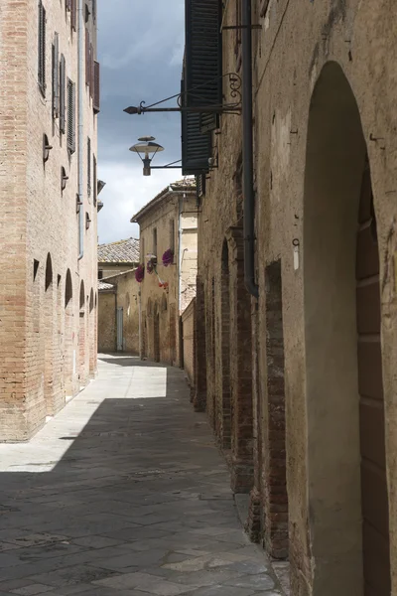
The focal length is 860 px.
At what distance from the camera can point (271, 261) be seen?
5.82 meters

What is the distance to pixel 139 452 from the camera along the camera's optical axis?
11.4 metres

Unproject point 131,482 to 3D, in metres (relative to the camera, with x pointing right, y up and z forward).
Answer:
(-0.72, -1.97, 9.13)

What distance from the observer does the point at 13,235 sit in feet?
40.2

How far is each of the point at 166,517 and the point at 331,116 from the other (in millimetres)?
4522

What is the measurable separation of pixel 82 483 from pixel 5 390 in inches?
137

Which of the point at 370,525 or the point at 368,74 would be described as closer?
the point at 368,74

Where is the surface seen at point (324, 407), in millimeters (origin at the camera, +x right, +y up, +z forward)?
(625, -546, 4254)

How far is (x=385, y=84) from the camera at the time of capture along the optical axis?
2625 millimetres

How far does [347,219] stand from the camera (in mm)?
4219

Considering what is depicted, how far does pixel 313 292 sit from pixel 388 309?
64.9 inches

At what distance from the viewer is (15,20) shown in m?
12.4

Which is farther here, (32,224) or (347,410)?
(32,224)

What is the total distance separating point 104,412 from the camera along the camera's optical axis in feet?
54.4

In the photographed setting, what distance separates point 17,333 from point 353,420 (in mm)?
8724

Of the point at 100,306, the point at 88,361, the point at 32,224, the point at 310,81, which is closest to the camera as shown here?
the point at 310,81

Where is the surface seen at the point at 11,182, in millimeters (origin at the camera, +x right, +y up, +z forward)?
(-2684, 1659, 12266)

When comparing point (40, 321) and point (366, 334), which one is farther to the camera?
point (40, 321)

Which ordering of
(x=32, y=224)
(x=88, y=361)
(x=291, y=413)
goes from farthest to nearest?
(x=88, y=361) → (x=32, y=224) → (x=291, y=413)

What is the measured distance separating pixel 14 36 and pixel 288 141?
8.58 meters

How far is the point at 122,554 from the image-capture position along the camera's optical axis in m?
6.19

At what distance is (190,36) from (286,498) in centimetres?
745

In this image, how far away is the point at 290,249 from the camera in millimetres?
4824
